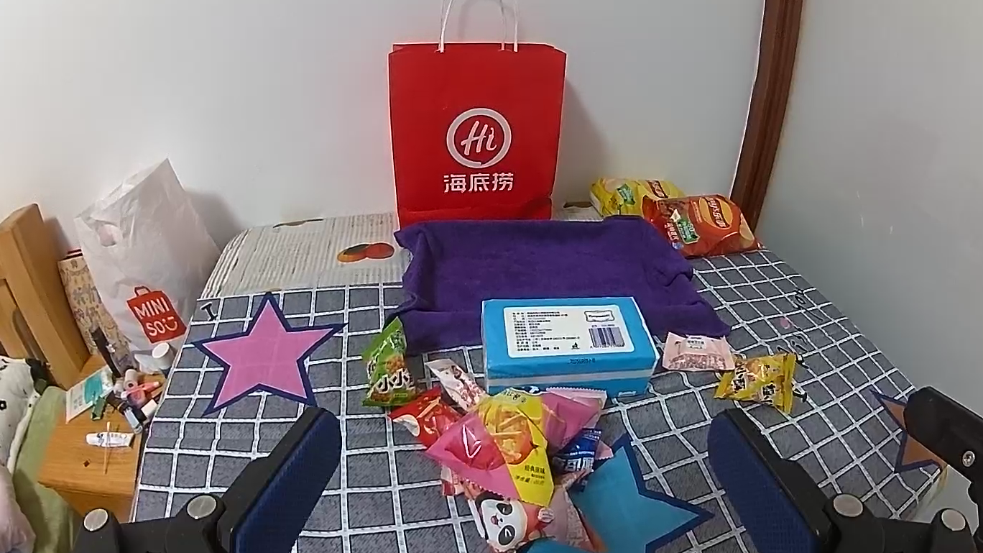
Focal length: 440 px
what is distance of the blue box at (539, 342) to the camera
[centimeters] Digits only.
39
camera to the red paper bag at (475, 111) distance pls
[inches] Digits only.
21
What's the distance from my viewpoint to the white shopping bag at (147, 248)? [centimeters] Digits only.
45
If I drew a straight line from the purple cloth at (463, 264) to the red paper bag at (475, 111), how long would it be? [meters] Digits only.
0.20
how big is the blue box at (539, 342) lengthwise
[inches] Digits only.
6
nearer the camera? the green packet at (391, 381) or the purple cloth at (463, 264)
green packet
